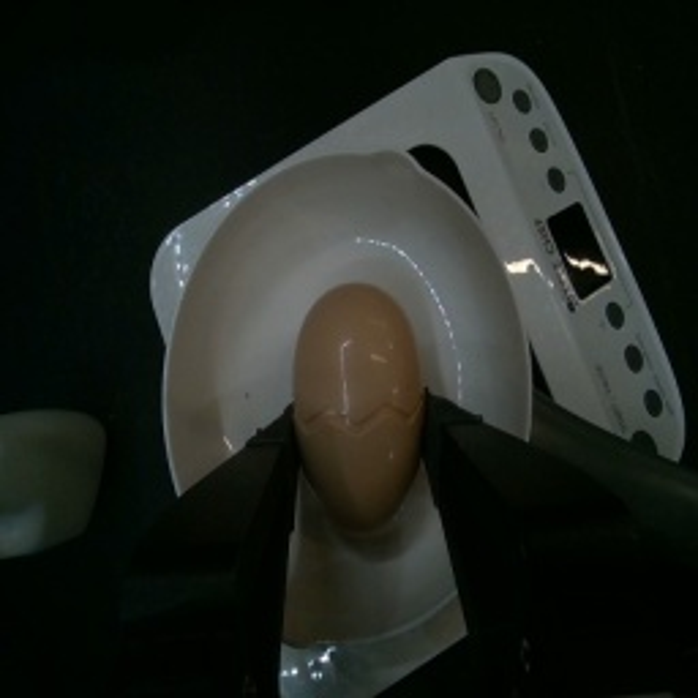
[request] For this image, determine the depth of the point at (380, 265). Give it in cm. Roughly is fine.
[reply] 15cm
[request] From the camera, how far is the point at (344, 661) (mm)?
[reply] 157mm
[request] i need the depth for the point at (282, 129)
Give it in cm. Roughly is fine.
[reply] 19cm
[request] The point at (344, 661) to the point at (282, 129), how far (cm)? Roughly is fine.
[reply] 17cm
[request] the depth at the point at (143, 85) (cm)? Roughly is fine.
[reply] 20cm
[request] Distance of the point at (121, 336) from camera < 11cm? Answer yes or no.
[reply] no
